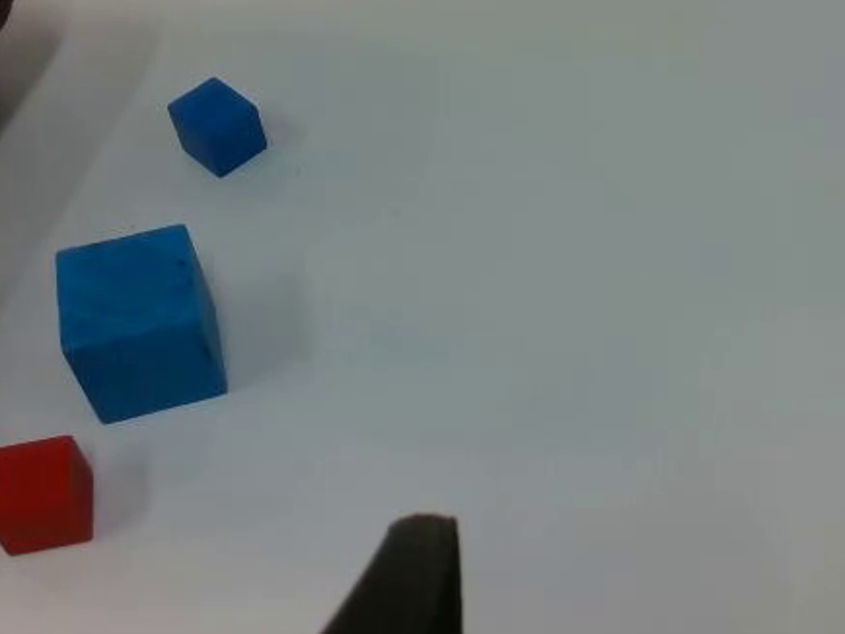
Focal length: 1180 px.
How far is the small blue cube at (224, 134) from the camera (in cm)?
51.3
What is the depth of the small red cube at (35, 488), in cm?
42.2
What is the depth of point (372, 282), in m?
0.504
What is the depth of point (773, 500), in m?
0.433
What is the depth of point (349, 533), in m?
0.428
